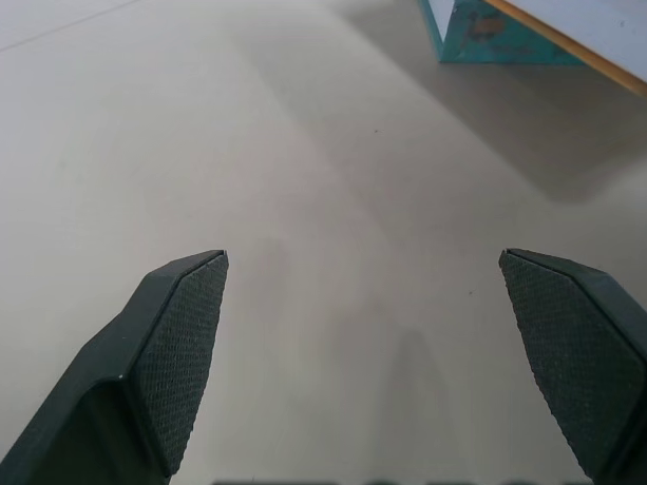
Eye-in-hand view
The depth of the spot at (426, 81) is 20.2 centimetres.
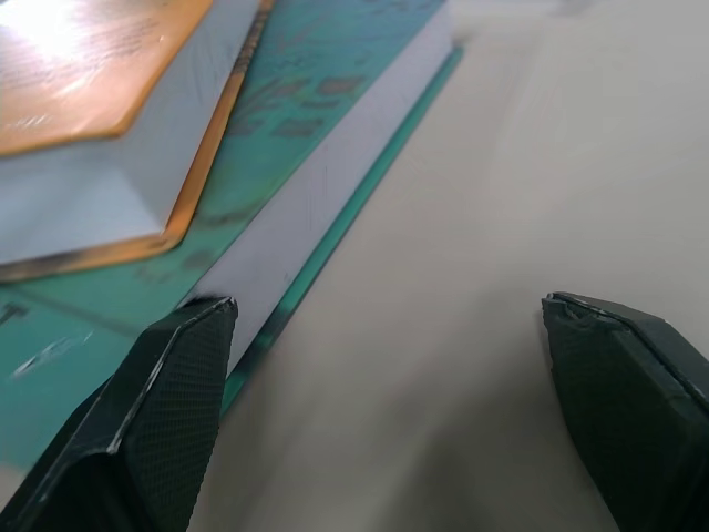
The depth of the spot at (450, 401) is 9.1 centimetres.
